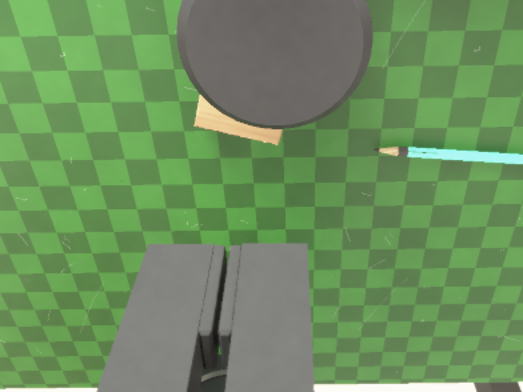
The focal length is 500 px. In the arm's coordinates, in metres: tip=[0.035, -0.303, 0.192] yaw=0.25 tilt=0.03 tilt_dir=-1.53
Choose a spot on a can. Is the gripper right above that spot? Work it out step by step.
Can: pixel (275, 23)
Where the gripper would land: (259, 49)
Offset right in the picture ≈ 0.006 m
Offset up in the picture ≈ 0.010 m
Picture right, in the arm's axes = (cos(yaw), sin(yaw)) = (cos(0.25), sin(0.25)) = (0.969, 0.247)
Picture up, in the arm's axes = (-sin(yaw), cos(yaw)) = (-0.247, 0.969)
Move = offset right * picture right + offset up * picture up = 0.006 * (0.969, 0.247) + 0.010 * (-0.247, 0.969) = (0.003, 0.011) m
New position = tip + move = (0.035, -0.303) + (0.003, 0.011) = (0.038, -0.292) m
Length of the move = sqrt(0.003^2 + 0.011^2) = 0.011 m
Lined up (within 0.02 m)? 0.011 < 0.02, so yes
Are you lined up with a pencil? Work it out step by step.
Pencil: pixel (463, 155)
Where the gripper would land: (259, 49)
Offset right in the picture ≈ 0.127 m
Offset up in the picture ≈ -0.113 m
Picture right, in the arm's axes = (cos(yaw), sin(yaw)) = (cos(0.25), sin(0.25)) = (0.969, 0.247)
Picture up, in the arm's axes = (-sin(yaw), cos(yaw)) = (-0.247, 0.969)
Move = offset right * picture right + offset up * picture up = 0.127 * (0.969, 0.247) + (-0.113) * (-0.247, 0.969) = (0.151, -0.078) m
New position = tip + move = (0.035, -0.303) + (0.151, -0.078) = (0.186, -0.381) m
Length of the move = sqrt(0.151^2 + (-0.078)^2) = 0.170 m
Lined up (within 0.02 m)? 0.170 >= 0.02, so no
